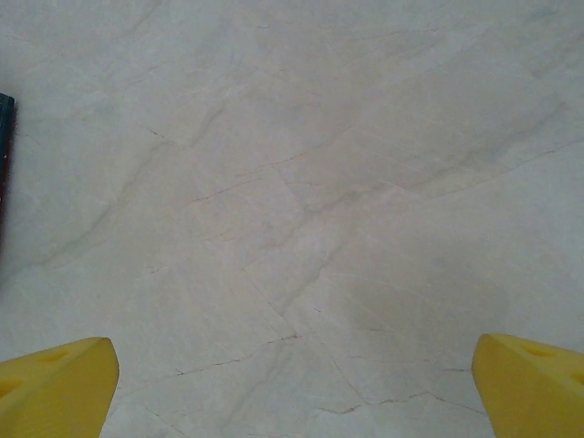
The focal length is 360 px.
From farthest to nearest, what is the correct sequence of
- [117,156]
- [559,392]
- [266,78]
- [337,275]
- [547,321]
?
[117,156], [266,78], [337,275], [547,321], [559,392]

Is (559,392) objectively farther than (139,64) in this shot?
No

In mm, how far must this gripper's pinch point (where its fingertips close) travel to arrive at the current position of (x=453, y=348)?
141

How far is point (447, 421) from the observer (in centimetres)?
19.3

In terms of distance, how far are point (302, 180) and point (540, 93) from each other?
143mm

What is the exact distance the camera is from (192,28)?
29.5cm

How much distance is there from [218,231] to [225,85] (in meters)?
0.113

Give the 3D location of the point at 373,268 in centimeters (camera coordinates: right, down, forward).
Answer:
(5.2, 2.9, 21.7)

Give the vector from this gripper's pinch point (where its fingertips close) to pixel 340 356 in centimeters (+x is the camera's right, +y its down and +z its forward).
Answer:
(3.1, 4.8, 12.6)

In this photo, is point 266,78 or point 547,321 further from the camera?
point 266,78

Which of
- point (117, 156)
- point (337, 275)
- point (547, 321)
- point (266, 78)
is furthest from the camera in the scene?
point (117, 156)

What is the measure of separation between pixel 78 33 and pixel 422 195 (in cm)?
36.4

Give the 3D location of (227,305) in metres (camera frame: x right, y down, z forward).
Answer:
(-0.042, 0.060, 0.253)

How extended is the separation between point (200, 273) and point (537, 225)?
214 millimetres

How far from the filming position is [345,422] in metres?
0.213

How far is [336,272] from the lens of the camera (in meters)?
0.225

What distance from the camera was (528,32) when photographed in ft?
0.648

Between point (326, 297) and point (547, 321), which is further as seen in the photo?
point (326, 297)

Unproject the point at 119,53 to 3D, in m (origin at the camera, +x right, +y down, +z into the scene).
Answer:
(-0.154, -0.153, 0.326)

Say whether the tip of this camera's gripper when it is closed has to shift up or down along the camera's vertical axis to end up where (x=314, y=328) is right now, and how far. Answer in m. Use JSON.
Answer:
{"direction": "down", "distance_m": 0.034}

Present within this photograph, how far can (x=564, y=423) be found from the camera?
64 millimetres

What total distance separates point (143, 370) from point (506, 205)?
0.902ft

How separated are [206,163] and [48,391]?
219 millimetres

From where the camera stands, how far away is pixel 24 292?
1.126 ft

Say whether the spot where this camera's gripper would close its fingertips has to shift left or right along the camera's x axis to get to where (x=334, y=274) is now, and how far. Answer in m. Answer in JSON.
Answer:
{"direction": "right", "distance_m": 0.028}

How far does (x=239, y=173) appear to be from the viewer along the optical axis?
26.1 cm

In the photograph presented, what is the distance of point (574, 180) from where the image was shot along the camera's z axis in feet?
0.598
